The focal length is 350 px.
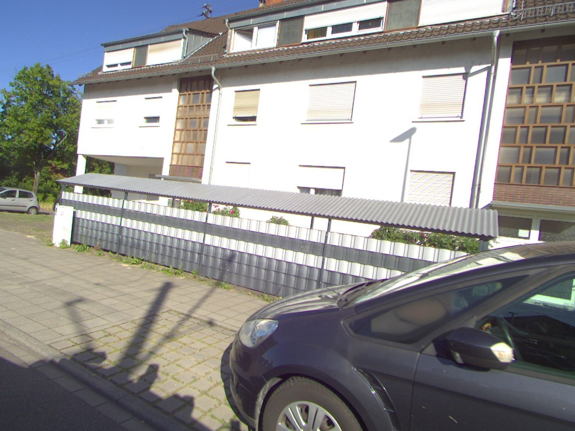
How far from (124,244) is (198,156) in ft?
26.3

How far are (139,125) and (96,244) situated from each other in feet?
32.0

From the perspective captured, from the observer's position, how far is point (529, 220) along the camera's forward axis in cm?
953

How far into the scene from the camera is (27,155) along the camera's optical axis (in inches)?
1140

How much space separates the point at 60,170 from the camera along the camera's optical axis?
56192 mm

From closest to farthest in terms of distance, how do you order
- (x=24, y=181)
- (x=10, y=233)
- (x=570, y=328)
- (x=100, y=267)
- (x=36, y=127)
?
(x=570, y=328) < (x=100, y=267) < (x=10, y=233) < (x=36, y=127) < (x=24, y=181)

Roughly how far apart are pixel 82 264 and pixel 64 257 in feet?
2.60

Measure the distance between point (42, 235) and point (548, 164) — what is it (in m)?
15.7

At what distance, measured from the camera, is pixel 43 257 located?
7.41 m

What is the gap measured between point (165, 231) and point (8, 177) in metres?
49.9

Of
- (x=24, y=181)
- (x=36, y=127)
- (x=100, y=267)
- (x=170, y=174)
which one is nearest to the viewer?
(x=100, y=267)

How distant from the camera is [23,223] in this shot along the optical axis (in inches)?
517

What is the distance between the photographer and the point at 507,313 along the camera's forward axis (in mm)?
2990

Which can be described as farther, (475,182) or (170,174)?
(170,174)

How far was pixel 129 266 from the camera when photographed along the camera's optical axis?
24.5ft

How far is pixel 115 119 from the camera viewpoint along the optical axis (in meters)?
17.4

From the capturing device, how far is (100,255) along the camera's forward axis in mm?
8123

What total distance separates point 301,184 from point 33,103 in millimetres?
26134

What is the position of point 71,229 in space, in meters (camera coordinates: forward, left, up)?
(8.64, 5.46, -0.34)

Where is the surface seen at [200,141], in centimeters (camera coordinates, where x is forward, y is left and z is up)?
(1480, 369, 299)

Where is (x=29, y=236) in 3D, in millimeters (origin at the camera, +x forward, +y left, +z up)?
(9620, 7315, -575)

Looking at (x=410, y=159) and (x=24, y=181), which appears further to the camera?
(x=24, y=181)

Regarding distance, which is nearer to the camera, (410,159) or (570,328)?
(570,328)
